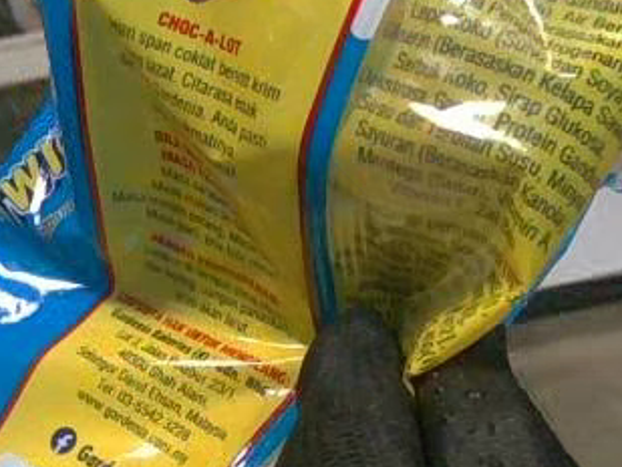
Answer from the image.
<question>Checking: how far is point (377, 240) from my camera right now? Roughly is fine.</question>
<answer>9 cm</answer>
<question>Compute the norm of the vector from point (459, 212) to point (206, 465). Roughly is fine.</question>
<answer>5 cm</answer>
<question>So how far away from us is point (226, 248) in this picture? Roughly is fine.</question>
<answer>11 cm</answer>
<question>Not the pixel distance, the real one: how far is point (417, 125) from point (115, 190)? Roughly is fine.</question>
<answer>5 cm</answer>
